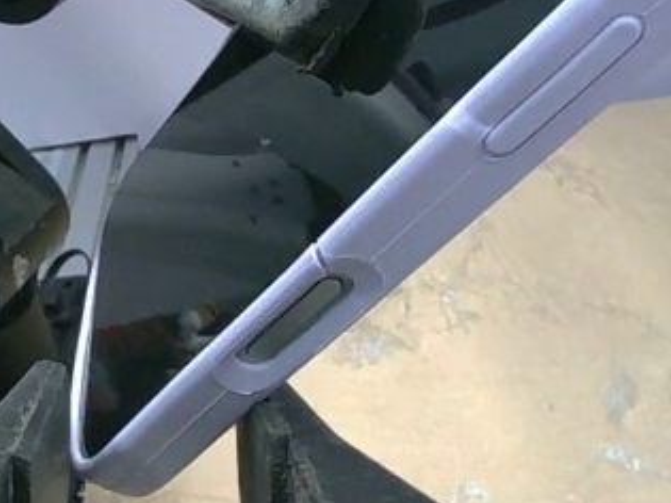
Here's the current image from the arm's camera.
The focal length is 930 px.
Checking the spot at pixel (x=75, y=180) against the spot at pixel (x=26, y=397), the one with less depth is the spot at pixel (x=26, y=397).
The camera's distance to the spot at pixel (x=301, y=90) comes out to 13.7 cm.
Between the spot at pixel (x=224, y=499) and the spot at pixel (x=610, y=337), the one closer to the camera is the spot at pixel (x=224, y=499).
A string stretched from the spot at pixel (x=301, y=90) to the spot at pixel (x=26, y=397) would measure 5.9 cm.
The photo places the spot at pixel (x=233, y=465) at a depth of 44.6 cm.
